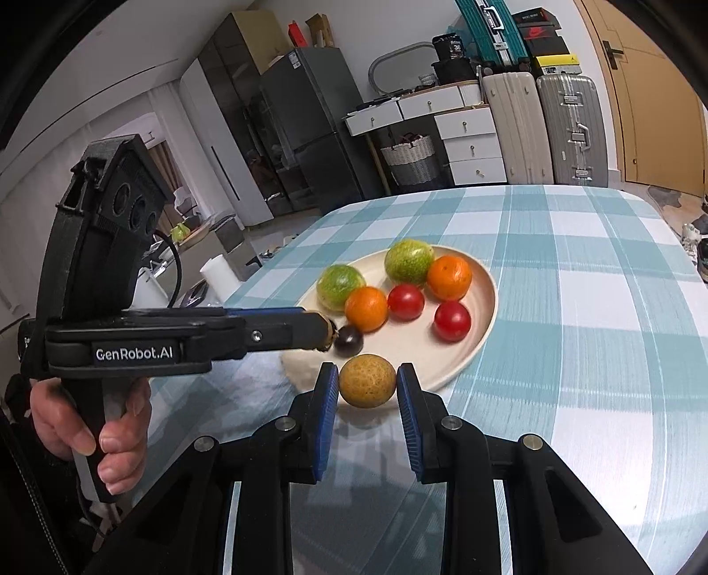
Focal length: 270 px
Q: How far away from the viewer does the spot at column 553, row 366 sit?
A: The spot at column 553, row 366 sits about 155 mm away.
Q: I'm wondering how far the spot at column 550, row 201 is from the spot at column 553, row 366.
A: approx 304 mm
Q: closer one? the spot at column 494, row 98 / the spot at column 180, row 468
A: It's the spot at column 180, row 468.
